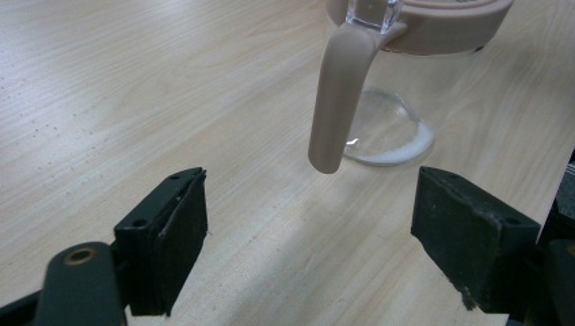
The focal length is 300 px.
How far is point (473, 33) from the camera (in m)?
0.116
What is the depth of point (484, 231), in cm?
6.8
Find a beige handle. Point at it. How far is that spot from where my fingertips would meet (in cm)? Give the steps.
Where the fingertips would meet: pixel (312, 182), depth ≈ 11.4 cm
Beige handle: pixel (355, 42), depth ≈ 10.5 cm
Forward = object depth − fingertip depth = 10.5 − 11.4 = -0.9 cm
Right of the fingertips ≈ 1.5 cm
Down from the fingertips ≈ -5.0 cm
Distance = √(forward² + right² + down²) = √((-0.9)² + 1.5² + (-5.0)²) = 5.3 cm
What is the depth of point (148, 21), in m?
0.294
